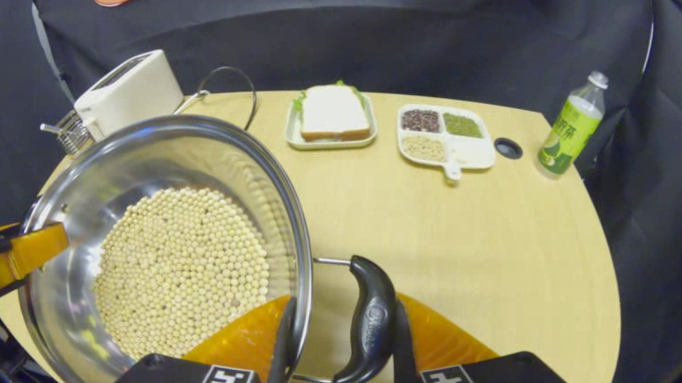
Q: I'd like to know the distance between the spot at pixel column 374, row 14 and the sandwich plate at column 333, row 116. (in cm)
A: 31.1 cm
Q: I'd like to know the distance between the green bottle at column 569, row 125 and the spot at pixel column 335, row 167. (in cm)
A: 37.2 cm
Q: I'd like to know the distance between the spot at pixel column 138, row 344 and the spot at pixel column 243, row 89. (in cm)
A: 65.9 cm
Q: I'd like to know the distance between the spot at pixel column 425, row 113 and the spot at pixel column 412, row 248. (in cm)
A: 29.2 cm
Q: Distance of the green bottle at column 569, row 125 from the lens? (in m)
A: 0.308 m
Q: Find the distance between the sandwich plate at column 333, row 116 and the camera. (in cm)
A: 44.3 cm
